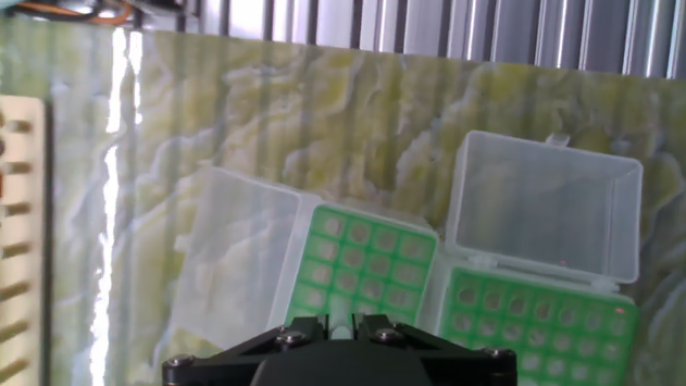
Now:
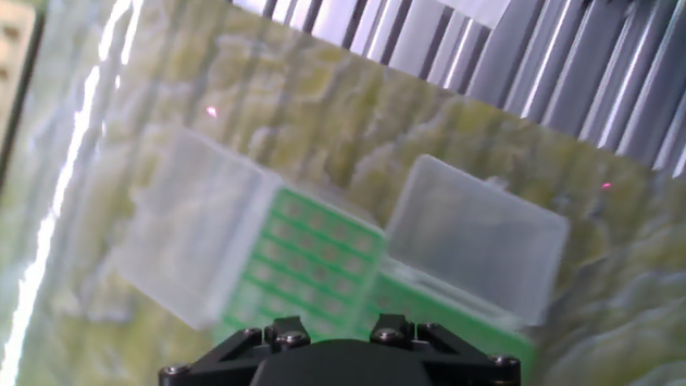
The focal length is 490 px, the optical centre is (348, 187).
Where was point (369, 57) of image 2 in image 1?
[381, 50]
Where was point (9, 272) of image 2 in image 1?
[78, 358]
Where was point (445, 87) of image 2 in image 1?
[468, 59]
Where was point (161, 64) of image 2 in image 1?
[176, 115]
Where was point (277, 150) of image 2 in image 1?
[312, 170]
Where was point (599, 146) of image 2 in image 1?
[647, 75]
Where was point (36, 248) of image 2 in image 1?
[100, 330]
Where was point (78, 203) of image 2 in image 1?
[131, 275]
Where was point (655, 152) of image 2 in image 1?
out of view
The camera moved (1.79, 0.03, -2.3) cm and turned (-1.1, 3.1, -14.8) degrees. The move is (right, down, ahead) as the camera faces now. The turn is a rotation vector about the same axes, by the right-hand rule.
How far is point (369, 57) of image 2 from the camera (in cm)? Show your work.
In image 1: (381, 50)
Lens distortion: small
Without the rotation = (381, 50) rotated by (1.1, -3.1, 14.8) degrees = (390, 50)
Parallax in x = 390 − 369 = 21 px
Pixels from centre = 390 − 348 = 42 px
Depth = (focal length × move right − pixels from centre × move ahead) ÷ parallax = (490 × 1.79 − 42 × (-2.3)) ÷ 21 = (877.1 − (-96.6)) ÷ 21 = 973.7 ÷ 21 = 46.4 cm
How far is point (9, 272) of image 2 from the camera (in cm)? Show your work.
In image 1: (78, 358)
Lens distortion: small
Without the rotation = (78, 358) rotated by (1.1, -3.1, 14.8) degrees = (9, 273)
Parallax in y = 273 − 272 = 1 px, too small to triangulate
Estimated depth ≈ 48.3 cm
